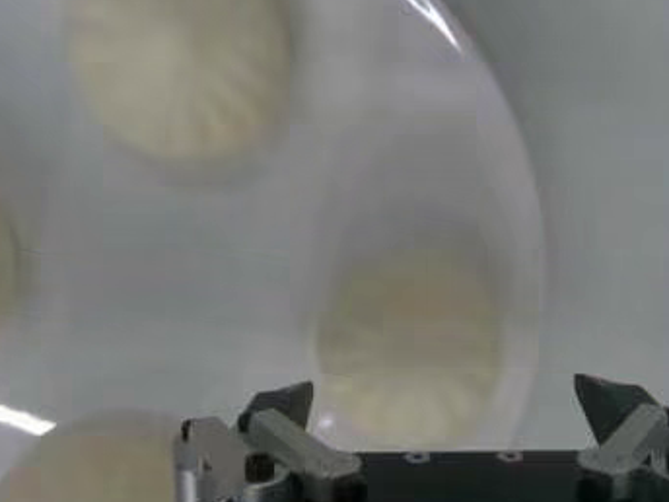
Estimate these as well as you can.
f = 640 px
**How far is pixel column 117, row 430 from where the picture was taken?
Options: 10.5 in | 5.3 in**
10.5 in

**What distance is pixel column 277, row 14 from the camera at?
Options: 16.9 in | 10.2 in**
10.2 in

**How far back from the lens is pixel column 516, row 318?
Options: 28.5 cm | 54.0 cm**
28.5 cm

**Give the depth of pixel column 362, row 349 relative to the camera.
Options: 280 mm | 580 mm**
280 mm

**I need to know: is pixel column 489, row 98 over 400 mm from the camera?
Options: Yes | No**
No

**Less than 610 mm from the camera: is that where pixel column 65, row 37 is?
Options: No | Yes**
Yes

